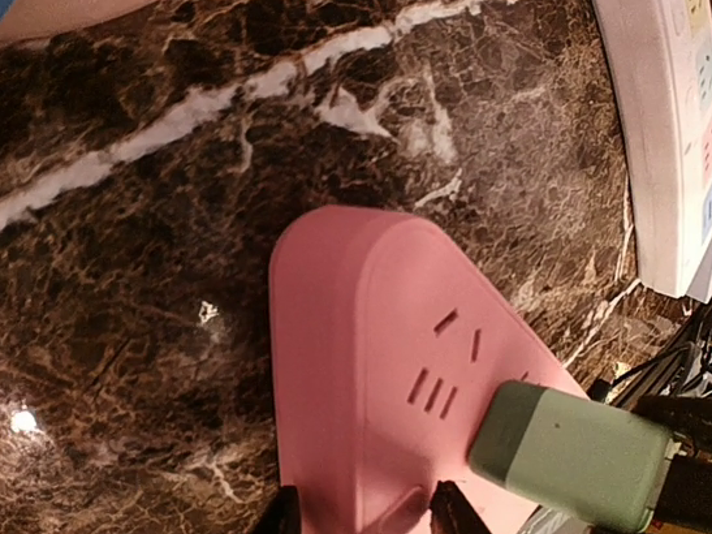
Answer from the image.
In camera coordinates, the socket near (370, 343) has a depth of 0.076 metres.
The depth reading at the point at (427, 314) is 0.084 metres.
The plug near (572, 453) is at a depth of 0.082 metres.
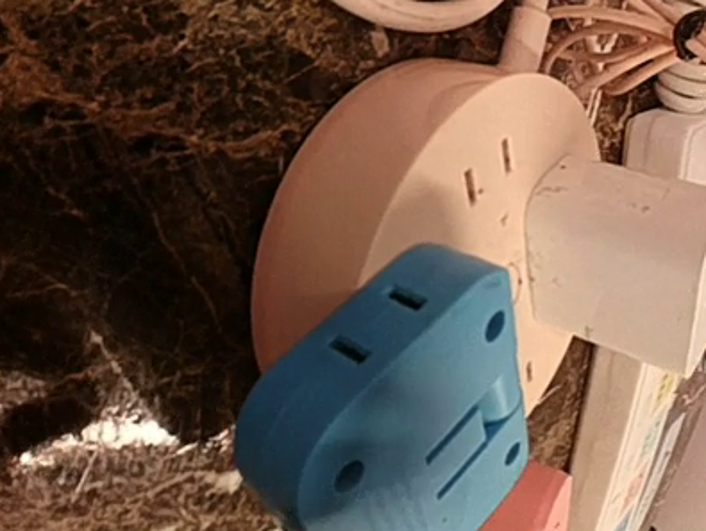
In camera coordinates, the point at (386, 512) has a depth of 0.096 metres.
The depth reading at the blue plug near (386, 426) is 0.088 metres.
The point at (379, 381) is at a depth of 0.084 metres.
